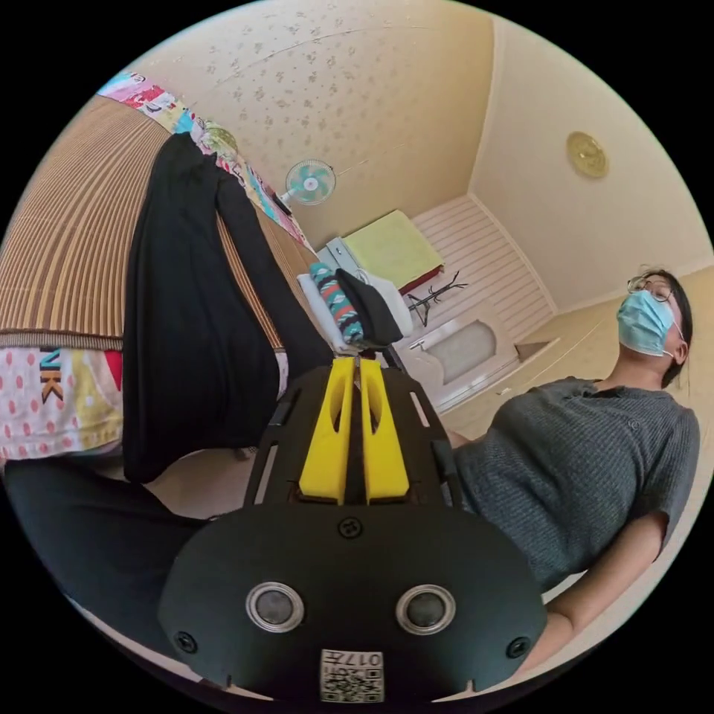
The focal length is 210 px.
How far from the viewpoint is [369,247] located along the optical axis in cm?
281.9

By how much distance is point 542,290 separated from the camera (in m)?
2.743

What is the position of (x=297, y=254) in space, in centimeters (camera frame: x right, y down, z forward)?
(-39.9, -68.9, 117.4)

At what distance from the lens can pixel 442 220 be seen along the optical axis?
3.009 metres

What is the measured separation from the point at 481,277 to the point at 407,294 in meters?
1.327

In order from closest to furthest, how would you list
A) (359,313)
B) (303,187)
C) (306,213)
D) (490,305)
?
1. (359,313)
2. (303,187)
3. (306,213)
4. (490,305)

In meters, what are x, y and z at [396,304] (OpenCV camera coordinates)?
(0.224, -0.374, 1.259)

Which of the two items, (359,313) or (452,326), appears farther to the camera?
(452,326)

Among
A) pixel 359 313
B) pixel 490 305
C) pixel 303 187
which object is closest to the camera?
pixel 359 313

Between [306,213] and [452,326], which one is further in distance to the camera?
[452,326]

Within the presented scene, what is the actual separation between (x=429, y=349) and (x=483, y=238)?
226.5cm

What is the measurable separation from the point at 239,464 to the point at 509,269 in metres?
4.297

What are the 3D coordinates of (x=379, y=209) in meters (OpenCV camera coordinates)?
(0.283, -2.322, 2.625)

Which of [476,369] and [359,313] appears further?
[476,369]

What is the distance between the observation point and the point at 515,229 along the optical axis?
8.495 ft

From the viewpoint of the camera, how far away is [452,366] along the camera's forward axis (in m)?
3.087

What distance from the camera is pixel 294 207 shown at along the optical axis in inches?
76.99

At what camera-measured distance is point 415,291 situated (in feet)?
10.084

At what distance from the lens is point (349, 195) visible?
2142 mm

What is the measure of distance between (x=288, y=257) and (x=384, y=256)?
219.0cm

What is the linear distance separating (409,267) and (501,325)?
1750 millimetres

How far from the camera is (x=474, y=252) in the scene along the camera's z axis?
9.634 feet

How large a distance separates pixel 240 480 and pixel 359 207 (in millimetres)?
3240
